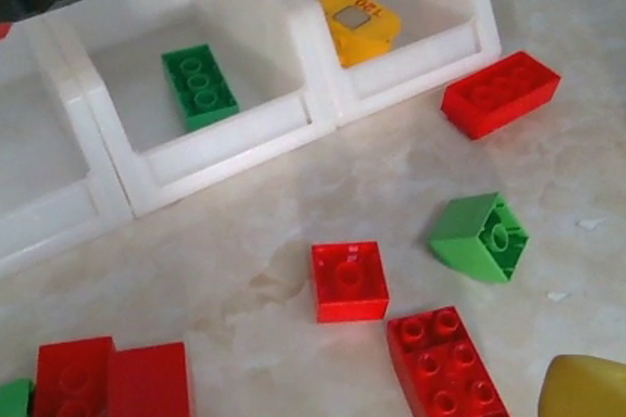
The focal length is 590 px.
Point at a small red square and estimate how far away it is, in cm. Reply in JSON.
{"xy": [348, 268], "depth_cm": 27.3}
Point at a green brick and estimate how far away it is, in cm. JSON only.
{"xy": [195, 78], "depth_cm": 35.9}
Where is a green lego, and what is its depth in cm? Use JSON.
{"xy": [480, 239], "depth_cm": 28.3}
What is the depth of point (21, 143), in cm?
36.2
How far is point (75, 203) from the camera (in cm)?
28.1
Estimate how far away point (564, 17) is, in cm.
42.4
